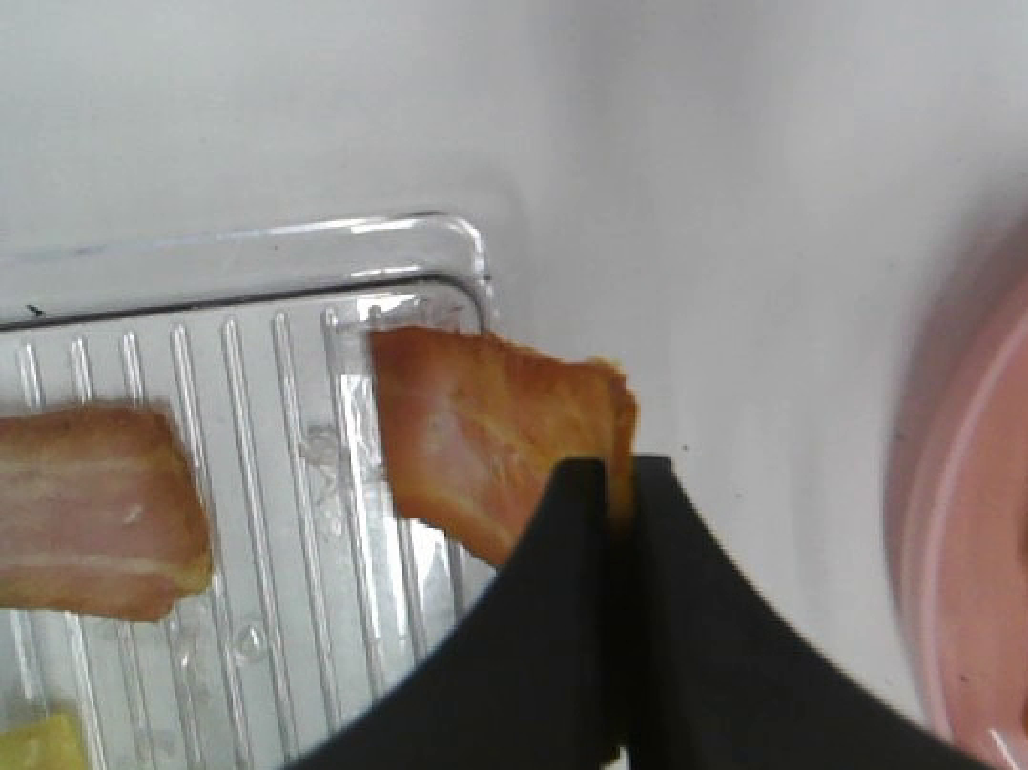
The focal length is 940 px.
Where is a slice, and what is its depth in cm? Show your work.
Position in the image: (103, 525)
Edges: (105, 406), (105, 614)
Span in pixels = 614 - 406 = 208 px
Physical span ≈ 4.8 cm
Depth = focal length × physical span / span in pixels = 940 × 4.8 / 208 = 21.7 cm
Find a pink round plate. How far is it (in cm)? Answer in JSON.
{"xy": [981, 519], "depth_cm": 22.7}
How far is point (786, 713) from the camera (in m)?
0.066
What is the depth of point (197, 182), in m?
0.210
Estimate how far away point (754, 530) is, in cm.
23.4
